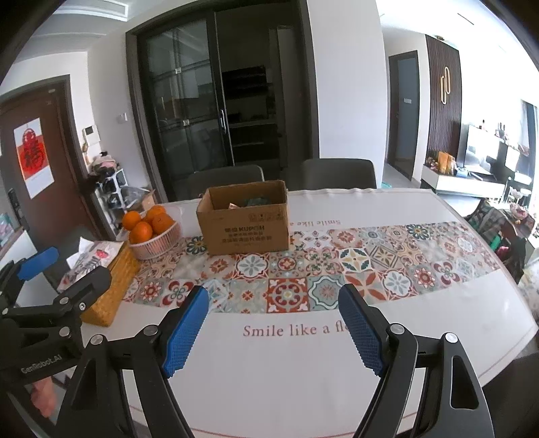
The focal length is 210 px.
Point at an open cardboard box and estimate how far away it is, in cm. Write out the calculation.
Location: (244, 219)
Opposite edges: (198, 220), (288, 216)
Span in pixels = sqrt((288 - 198)**2 + (220 - 216)**2) = 90 px
Real span ~ 23.1 cm
Distance = focal length * real span / span in pixels = 210 * 23.1 / 90 = 53.9 cm
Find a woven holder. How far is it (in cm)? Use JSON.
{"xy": [116, 288], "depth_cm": 44.0}
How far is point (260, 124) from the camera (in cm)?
313.5
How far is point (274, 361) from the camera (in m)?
0.333
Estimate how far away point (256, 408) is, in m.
0.256
